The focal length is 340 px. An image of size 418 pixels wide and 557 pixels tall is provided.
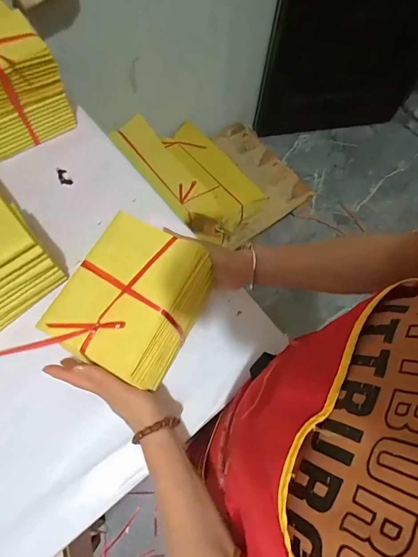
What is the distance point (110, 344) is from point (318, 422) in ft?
0.696

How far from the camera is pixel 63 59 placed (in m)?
1.771

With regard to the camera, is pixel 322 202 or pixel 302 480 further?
pixel 322 202

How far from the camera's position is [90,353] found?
0.341 metres

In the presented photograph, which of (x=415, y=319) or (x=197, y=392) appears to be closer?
(x=415, y=319)

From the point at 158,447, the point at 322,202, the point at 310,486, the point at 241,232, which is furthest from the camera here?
the point at 322,202

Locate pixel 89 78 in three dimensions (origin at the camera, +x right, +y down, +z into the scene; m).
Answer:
(-0.626, -1.048, 1.793)

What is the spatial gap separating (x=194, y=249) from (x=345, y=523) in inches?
10.81

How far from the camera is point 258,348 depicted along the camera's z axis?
489 mm

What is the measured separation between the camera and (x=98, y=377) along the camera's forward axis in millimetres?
351

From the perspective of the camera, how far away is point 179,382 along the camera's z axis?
467 millimetres

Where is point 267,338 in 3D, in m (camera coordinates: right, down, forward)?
(0.084, 0.087, 0.495)

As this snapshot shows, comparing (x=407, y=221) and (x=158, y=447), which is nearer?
(x=158, y=447)

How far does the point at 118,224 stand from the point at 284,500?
31.7 centimetres

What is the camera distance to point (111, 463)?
419 millimetres

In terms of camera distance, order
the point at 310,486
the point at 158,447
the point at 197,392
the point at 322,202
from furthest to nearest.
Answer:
1. the point at 322,202
2. the point at 197,392
3. the point at 158,447
4. the point at 310,486

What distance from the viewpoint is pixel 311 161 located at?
1966mm

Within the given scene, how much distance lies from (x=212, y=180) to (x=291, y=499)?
53.66 inches

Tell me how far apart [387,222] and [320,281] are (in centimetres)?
156.3

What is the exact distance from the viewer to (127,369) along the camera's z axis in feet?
1.107

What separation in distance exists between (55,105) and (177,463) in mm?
582

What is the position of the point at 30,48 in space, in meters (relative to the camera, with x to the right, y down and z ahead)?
(-0.266, -0.342, 0.509)

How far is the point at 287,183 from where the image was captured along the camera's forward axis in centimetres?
158.8
